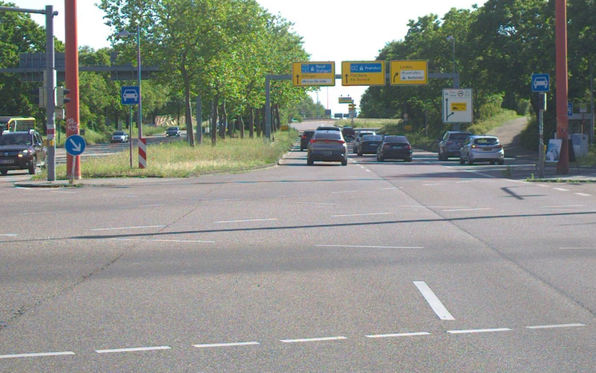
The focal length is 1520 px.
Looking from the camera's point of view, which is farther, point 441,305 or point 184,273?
point 184,273

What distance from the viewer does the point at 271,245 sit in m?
20.3

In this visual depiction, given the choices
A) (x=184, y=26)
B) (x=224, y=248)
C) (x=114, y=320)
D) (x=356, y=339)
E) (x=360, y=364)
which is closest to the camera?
(x=360, y=364)

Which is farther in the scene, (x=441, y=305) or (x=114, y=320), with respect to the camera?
(x=441, y=305)

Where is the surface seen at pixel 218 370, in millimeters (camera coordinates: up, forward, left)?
(-1219, 10162, 533)

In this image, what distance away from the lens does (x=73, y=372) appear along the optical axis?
9.95 metres

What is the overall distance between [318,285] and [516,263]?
11.8 feet

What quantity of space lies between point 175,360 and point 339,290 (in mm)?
4453

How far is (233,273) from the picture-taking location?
54.2 ft

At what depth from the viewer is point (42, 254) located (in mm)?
18939

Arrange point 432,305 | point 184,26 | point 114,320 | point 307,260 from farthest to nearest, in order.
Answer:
point 184,26 → point 307,260 → point 432,305 → point 114,320

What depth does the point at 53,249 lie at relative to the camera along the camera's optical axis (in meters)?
19.7

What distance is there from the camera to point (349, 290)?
584 inches

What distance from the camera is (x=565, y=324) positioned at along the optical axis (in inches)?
491

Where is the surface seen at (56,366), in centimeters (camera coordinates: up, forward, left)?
(-120, 1018, 162)

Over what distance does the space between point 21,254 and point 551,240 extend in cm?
740

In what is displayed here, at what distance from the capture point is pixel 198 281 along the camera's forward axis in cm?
1560

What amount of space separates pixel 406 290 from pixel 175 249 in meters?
5.51

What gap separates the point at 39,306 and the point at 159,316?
1251 millimetres

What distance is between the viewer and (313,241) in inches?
831

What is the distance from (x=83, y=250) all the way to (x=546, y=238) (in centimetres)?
652

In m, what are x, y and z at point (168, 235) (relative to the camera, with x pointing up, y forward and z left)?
(-0.72, 22.16, 1.89)

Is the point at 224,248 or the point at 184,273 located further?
the point at 224,248
